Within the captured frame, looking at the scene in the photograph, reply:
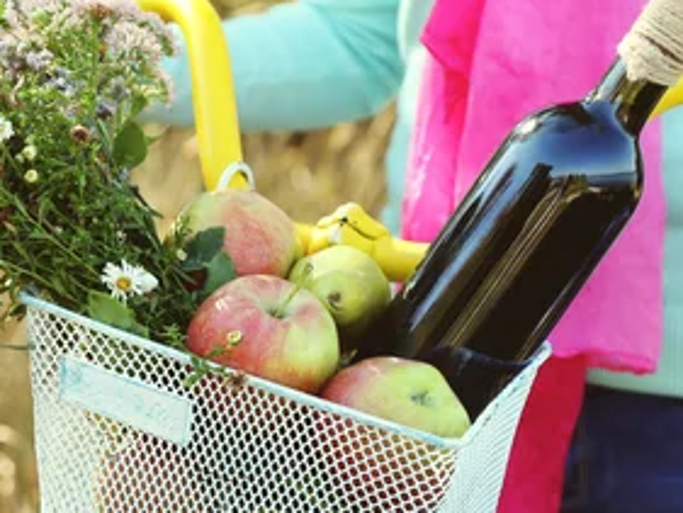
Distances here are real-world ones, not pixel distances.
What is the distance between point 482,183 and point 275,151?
10.9ft

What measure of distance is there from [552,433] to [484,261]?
495mm

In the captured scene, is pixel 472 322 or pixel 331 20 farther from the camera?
pixel 331 20

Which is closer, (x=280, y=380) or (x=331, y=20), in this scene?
(x=280, y=380)

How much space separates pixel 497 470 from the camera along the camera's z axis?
1.26 metres

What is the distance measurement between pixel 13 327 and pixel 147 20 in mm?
2364

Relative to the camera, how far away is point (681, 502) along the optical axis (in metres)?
1.72

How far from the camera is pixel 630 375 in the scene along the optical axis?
1.74 meters

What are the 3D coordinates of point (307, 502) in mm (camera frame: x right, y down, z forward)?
(-24, 169, 1143)

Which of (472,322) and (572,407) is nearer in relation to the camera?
(472,322)

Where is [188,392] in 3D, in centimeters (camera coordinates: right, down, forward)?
(-10, 9, 112)

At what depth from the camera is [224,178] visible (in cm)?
133

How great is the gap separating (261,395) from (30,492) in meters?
2.12

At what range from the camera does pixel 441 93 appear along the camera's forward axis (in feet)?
5.53

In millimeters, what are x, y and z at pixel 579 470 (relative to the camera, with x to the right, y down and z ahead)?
(250, 225, 1765)

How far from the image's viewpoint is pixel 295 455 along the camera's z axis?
3.68 feet

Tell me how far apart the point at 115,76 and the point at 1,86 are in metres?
0.09

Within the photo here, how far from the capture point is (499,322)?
1210 mm

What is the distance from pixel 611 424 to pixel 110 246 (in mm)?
761

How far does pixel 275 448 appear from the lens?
1124 millimetres

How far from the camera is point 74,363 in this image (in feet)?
3.74
